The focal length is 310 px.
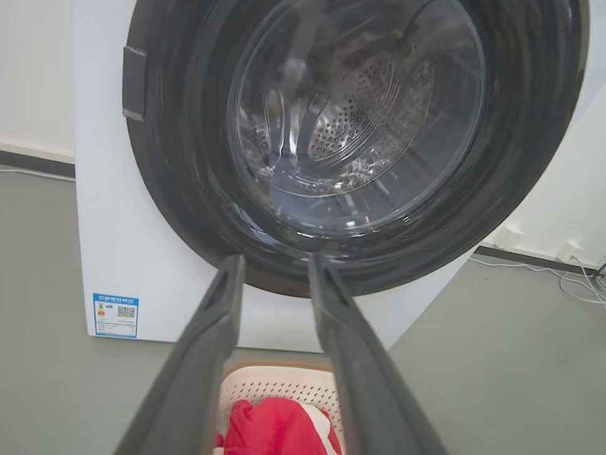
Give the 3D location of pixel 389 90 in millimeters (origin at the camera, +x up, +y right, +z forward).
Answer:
(166, 104, 371)

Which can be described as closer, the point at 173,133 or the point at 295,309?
the point at 173,133

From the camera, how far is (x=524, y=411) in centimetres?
71.2

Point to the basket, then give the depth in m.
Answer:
(282, 383), 0.446 m

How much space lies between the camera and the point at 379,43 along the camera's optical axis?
0.33 metres

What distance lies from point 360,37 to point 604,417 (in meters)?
1.04

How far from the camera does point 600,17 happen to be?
1.075ft

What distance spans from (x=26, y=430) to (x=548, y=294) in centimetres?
147.1

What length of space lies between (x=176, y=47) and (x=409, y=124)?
290 millimetres

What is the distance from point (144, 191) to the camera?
0.34 metres

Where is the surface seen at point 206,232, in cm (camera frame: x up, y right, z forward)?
(-0.7, -11.6, 35.7)

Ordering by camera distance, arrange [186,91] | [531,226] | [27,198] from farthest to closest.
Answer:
[531,226] → [27,198] → [186,91]

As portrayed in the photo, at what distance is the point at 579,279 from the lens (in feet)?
4.28

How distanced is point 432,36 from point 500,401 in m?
0.77

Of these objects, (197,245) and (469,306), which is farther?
(469,306)

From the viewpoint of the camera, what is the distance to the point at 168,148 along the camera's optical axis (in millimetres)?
291

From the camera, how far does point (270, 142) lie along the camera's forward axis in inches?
14.16

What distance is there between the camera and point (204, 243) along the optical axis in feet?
1.19
